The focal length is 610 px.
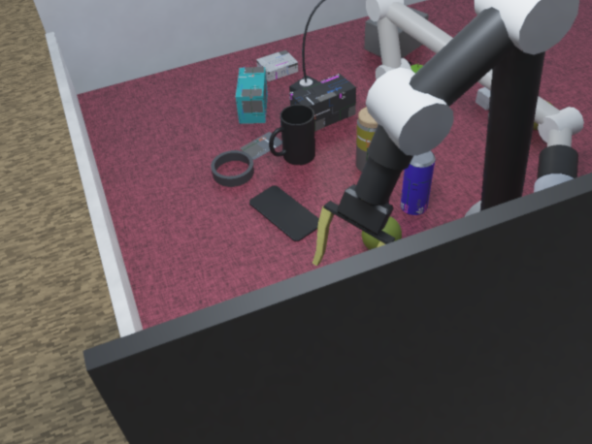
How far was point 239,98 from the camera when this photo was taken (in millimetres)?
1386

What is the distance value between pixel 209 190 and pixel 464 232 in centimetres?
80.4

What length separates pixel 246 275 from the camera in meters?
1.127

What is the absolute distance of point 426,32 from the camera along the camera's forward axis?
3.946ft

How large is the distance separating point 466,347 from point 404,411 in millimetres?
128

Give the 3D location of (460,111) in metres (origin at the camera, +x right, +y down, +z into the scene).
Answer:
(0.378, -0.256, 1.432)

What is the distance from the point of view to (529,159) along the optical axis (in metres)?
1.308

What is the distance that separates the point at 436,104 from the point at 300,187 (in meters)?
0.563

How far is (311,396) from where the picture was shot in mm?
657

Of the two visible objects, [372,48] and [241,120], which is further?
[372,48]

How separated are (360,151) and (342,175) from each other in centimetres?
6.9

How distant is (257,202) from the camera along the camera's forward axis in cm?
124.6

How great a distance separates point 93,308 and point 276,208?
1.291 metres

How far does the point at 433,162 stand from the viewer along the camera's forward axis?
3.680ft

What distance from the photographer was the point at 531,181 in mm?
1262

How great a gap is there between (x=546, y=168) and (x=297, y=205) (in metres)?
0.461

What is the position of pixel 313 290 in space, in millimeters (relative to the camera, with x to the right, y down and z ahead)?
(15, 59, 525)

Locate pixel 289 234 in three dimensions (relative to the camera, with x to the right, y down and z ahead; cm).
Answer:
(-1.2, 2.3, 118.2)

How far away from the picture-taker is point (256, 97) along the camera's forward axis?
54.48 inches
